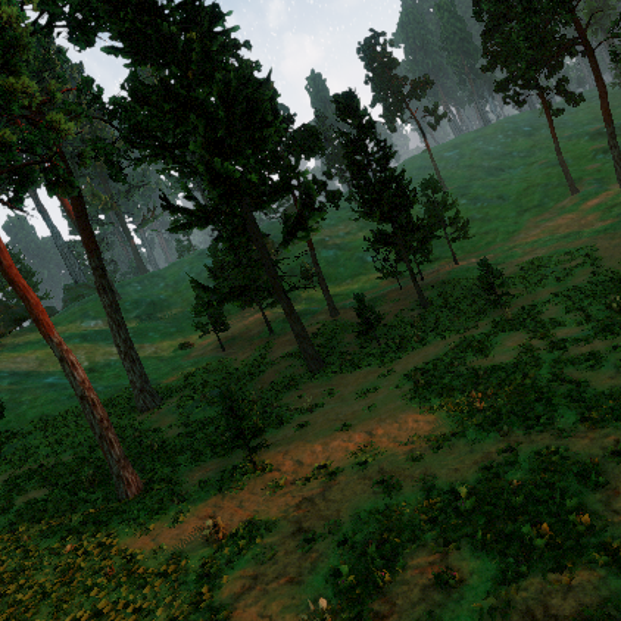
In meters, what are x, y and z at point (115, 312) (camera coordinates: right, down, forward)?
(-12.54, -0.03, 31.21)

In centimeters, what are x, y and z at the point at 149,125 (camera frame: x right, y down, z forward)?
(-964, -1120, 2783)

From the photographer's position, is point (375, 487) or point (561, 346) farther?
point (561, 346)

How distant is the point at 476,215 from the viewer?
56162 mm

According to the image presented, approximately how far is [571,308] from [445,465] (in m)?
14.7

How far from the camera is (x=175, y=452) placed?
76.8 ft

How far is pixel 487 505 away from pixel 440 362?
11856mm

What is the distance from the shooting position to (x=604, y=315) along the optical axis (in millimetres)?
22104

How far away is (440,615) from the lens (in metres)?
10.2

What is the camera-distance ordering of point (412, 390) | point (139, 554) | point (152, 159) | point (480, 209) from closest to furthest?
1. point (139, 554)
2. point (412, 390)
3. point (152, 159)
4. point (480, 209)

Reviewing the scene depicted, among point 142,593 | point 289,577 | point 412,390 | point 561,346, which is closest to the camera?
point 289,577

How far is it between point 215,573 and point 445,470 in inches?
290

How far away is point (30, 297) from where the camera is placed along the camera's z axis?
19323mm

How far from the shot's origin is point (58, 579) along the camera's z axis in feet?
52.9

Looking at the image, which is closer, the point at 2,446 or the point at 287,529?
the point at 287,529

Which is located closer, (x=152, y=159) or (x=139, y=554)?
(x=139, y=554)

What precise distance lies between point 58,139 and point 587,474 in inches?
974

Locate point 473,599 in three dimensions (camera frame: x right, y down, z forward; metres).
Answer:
(3.42, 5.95, 10.27)

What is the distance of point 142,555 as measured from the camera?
16136 millimetres

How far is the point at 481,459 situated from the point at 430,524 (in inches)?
120

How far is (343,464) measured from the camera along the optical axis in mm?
17767

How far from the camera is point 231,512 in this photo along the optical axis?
1725cm

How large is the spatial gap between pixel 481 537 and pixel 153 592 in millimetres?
9228
